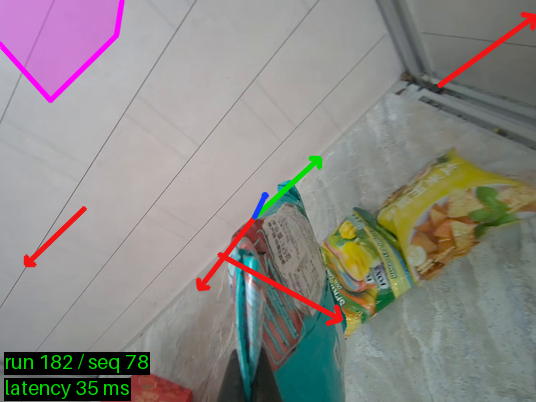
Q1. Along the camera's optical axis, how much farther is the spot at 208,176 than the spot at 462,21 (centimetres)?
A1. Depth difference is 14.8 cm.

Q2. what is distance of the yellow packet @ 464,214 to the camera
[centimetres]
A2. It's 26.6 cm away.

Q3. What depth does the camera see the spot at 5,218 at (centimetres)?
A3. Depth: 45.0 cm.

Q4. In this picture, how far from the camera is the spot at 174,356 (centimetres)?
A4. Somewhere near 54.3 cm.

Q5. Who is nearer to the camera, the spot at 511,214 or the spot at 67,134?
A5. The spot at 511,214 is nearer the lens.

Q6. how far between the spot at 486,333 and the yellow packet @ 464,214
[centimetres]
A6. ~10.6 cm

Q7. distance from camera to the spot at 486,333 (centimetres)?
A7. 24.9 cm or so.

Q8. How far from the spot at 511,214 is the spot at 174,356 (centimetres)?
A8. It's about 61.3 cm.

